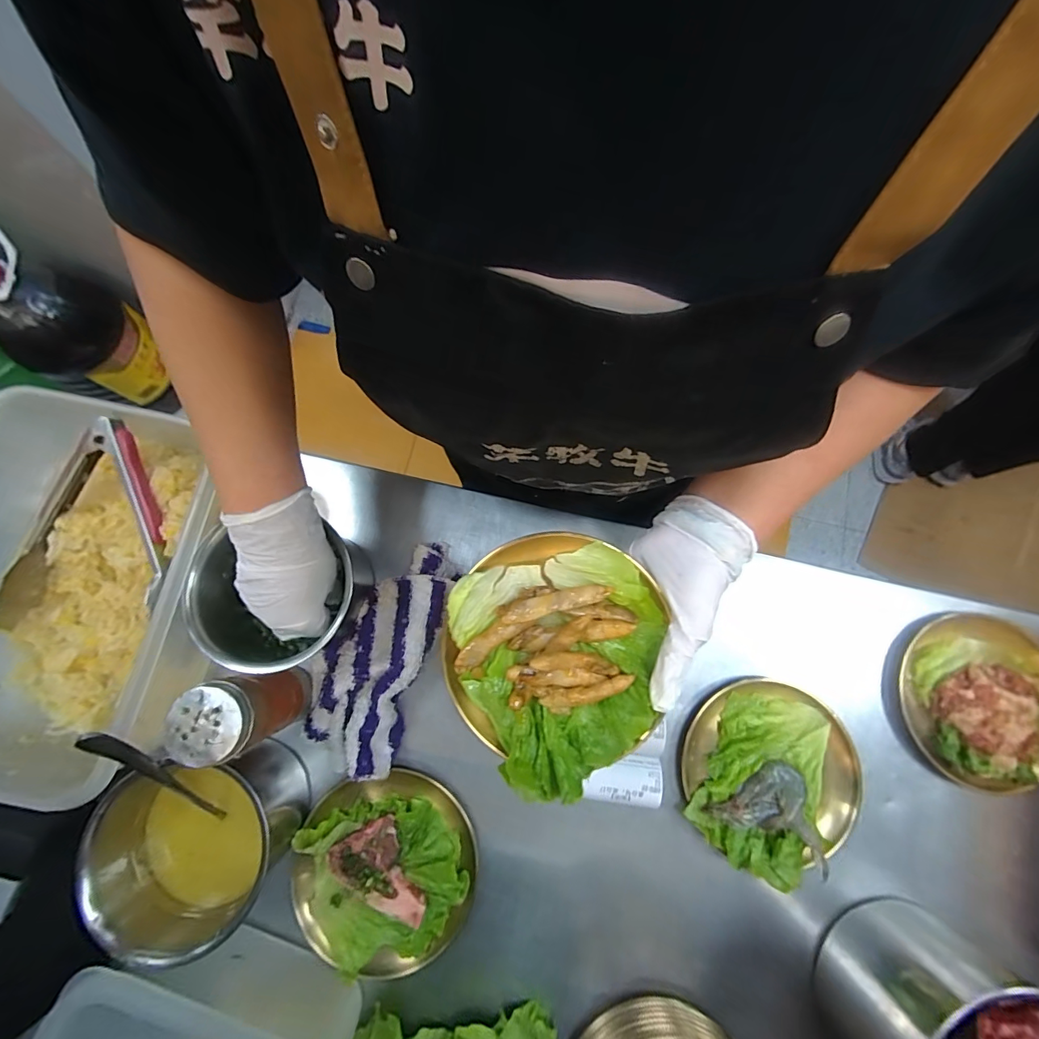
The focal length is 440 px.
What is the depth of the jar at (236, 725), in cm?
37.6
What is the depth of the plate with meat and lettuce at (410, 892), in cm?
40.1
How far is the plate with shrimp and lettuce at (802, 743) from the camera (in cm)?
41.8
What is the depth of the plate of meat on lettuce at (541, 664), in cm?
31.0
